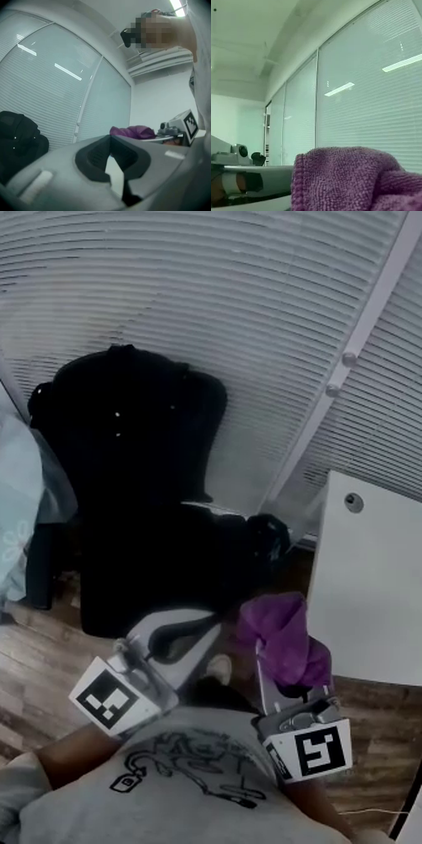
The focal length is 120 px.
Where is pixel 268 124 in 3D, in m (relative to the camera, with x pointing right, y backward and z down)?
(-1.539, -3.941, 0.579)

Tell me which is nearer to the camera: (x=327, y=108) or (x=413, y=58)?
(x=413, y=58)

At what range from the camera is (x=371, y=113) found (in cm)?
75.8

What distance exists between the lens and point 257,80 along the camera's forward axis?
4.147 m

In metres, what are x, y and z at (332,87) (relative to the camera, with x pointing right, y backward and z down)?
(0.147, -1.176, -0.176)

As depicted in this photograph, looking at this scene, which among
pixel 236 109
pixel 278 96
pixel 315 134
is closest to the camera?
pixel 315 134

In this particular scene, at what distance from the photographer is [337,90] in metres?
1.104

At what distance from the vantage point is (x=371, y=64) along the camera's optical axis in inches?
32.84

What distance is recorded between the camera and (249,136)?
361.3 centimetres

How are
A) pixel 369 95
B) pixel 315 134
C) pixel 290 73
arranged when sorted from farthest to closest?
pixel 290 73
pixel 315 134
pixel 369 95

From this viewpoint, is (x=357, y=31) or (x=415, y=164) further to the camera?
(x=357, y=31)

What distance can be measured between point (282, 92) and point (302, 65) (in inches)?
35.42

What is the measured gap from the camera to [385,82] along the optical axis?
707 millimetres

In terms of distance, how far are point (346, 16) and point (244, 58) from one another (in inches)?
124.08

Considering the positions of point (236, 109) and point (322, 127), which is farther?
point (236, 109)

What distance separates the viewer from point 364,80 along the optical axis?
2.822 feet

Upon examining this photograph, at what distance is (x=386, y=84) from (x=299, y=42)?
77.52 inches

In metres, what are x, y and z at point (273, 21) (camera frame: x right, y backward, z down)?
(-0.895, -2.290, -1.649)

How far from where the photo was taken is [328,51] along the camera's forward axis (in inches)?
53.71

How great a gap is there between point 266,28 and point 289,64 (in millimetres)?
960

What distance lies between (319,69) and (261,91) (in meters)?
3.260

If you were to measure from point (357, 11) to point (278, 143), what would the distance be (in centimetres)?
239.3

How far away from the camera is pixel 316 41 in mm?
1656
